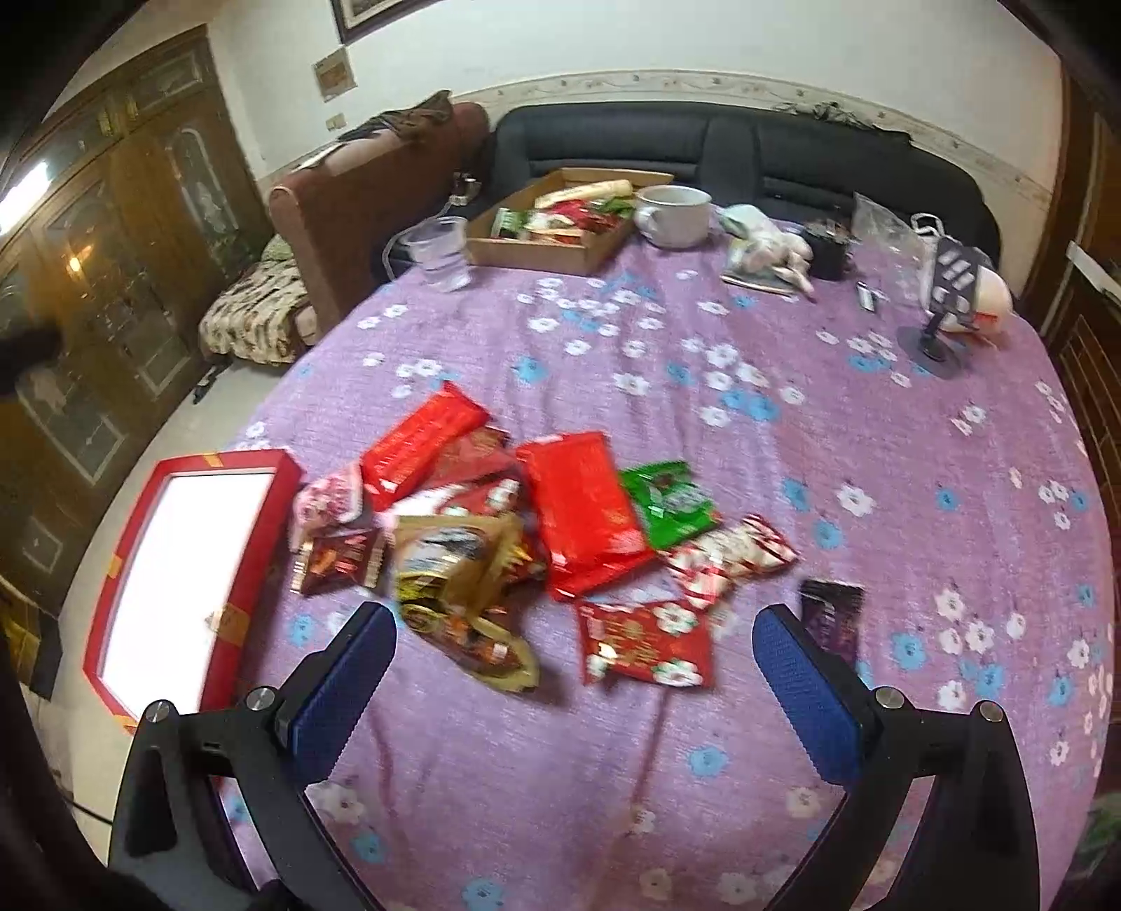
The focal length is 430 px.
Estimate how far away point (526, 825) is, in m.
0.16
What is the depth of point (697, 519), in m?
0.24
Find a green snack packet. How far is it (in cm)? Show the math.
Location: (675, 510)
Opposite edges: (654, 463), (689, 538)
Size in the image = √((689 − 654)² + (538 − 463)²) = 83 px
Real size ≈ 5.0 cm
Distance from the camera = focal length × real size ÷ size in the image = 430 × 5.0 ÷ 83 = 25.9 cm
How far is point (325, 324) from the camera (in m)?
1.31
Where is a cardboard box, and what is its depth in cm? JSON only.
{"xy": [484, 251], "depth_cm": 45.9}
